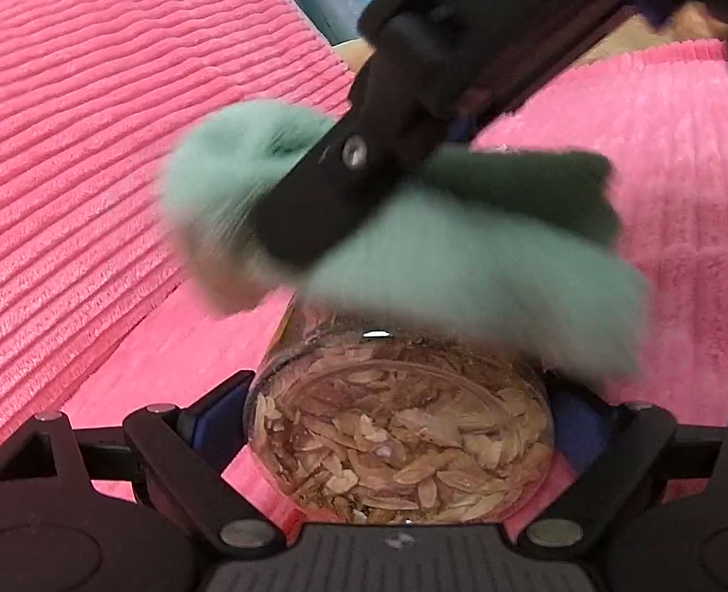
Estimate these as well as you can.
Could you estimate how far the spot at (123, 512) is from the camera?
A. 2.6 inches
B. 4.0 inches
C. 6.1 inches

A

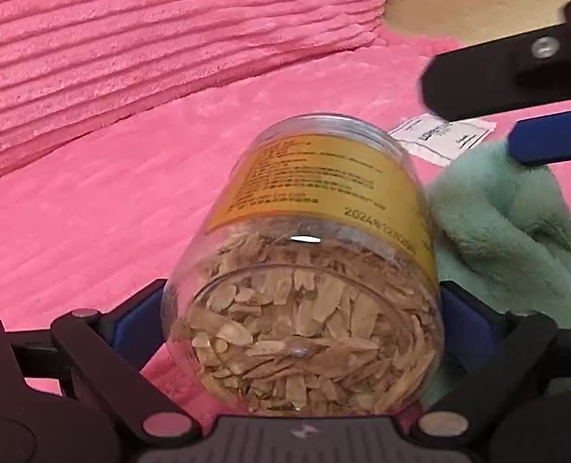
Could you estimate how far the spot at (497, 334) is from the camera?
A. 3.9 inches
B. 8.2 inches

A

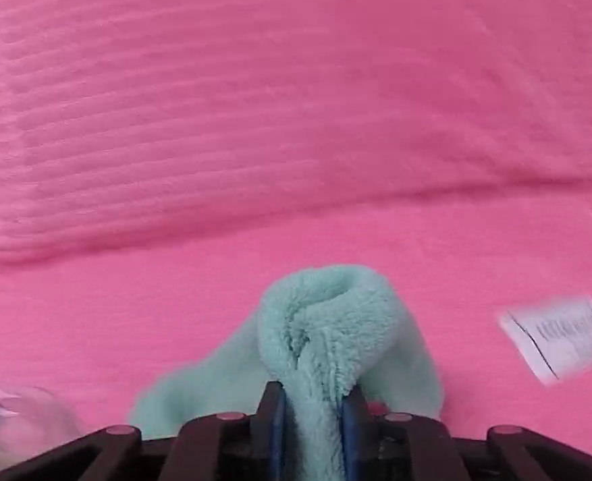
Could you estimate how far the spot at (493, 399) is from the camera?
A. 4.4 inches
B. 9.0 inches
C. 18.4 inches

B

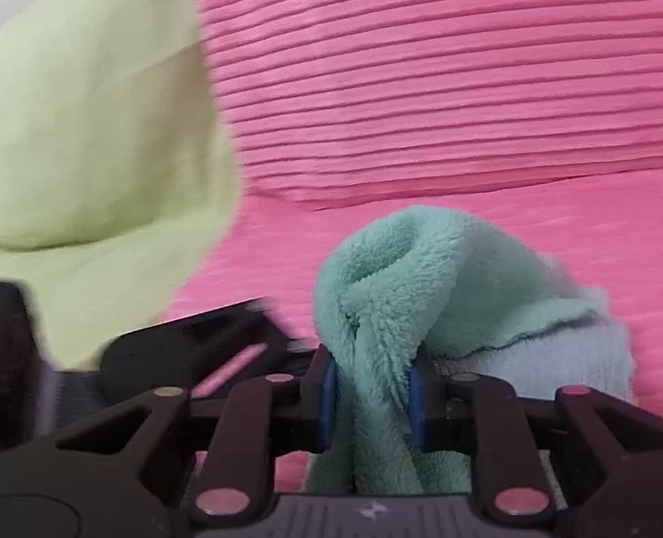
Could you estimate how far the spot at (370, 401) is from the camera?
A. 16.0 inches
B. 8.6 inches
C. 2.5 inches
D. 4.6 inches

D

